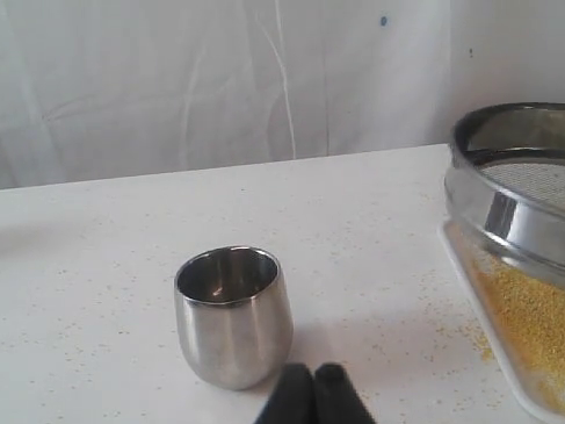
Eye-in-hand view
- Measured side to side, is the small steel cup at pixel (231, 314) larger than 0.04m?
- Yes.
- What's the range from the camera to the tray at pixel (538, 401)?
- About 0.352m.
